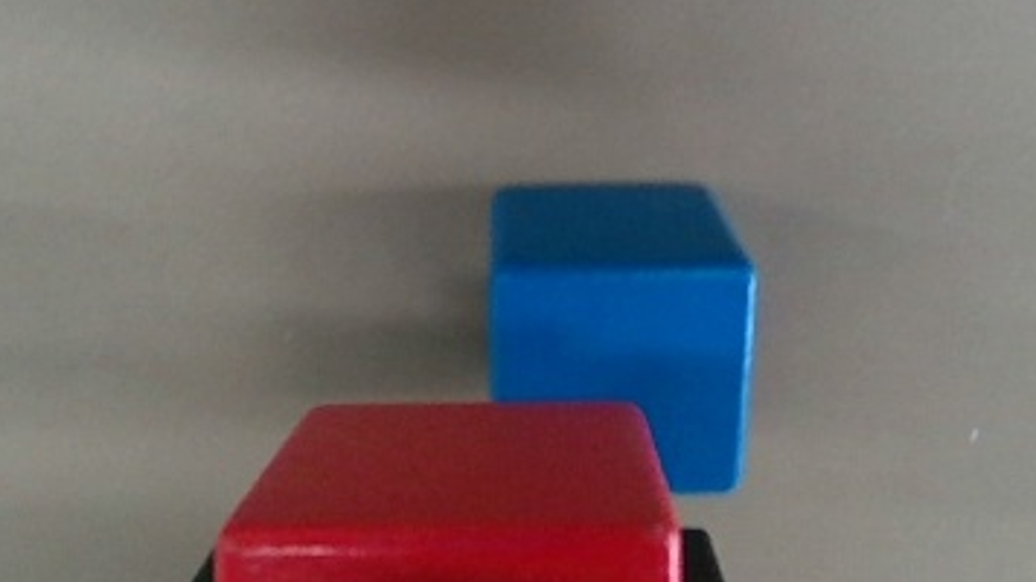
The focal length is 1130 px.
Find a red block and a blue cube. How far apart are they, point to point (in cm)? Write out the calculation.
Red block: pixel (449, 577), depth ≈ 12.5 cm
Blue cube: pixel (624, 283), depth ≈ 21.0 cm
Difference in the image plane ≈ 3.5 cm
Depth difference = 21.0 - 12.5 = 8.5 cm
Distance = √(difference in the image plane² + depth difference²) = √(3.5² + 8.5²) = 9.2 cm
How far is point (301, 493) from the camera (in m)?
0.14
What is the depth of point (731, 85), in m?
0.25
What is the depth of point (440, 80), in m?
0.24
